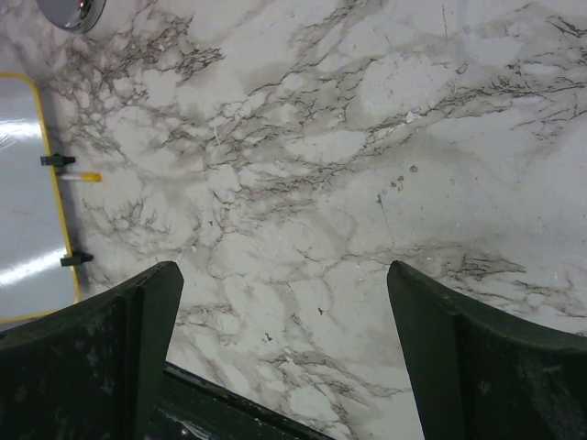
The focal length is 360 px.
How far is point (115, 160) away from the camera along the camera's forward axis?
0.470m

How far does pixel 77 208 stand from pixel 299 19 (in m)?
0.452

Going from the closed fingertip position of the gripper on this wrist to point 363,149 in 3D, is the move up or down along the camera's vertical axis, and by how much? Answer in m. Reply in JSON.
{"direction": "up", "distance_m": 0.077}

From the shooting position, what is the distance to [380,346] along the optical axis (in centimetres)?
31.3

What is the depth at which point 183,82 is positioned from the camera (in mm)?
374

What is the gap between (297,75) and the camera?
0.302m

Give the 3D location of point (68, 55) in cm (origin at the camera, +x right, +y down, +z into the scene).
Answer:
(-30.8, -22.6, 48.0)

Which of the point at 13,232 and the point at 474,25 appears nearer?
the point at 474,25

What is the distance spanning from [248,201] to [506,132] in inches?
8.99

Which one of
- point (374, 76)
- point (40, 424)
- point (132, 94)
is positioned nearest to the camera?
point (40, 424)

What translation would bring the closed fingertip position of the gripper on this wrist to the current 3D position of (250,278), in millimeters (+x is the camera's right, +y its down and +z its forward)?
(-42, 39, 231)

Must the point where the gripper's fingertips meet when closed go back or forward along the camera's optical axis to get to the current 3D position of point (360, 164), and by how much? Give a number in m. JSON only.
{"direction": "forward", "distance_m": 0.139}

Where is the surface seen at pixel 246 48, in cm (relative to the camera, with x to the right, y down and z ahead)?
(-4.5, -15.9, 32.5)

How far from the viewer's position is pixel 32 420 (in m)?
0.067

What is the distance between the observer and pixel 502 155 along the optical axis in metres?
0.234

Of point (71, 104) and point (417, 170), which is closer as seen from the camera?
point (417, 170)

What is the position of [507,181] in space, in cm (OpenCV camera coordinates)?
(14.0, -2.7, 23.5)

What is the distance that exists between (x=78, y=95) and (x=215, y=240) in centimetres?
29.9

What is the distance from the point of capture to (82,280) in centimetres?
58.7

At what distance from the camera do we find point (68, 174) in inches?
20.93

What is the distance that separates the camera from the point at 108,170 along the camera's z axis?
1.584 feet

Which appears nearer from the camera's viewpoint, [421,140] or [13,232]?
[421,140]

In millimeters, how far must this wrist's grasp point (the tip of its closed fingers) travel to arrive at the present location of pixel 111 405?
76

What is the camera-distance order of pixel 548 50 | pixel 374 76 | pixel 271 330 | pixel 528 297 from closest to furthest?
pixel 548 50, pixel 528 297, pixel 374 76, pixel 271 330

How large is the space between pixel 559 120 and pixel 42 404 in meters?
0.271

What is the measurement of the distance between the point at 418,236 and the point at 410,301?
16.6cm

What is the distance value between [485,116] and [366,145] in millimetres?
85
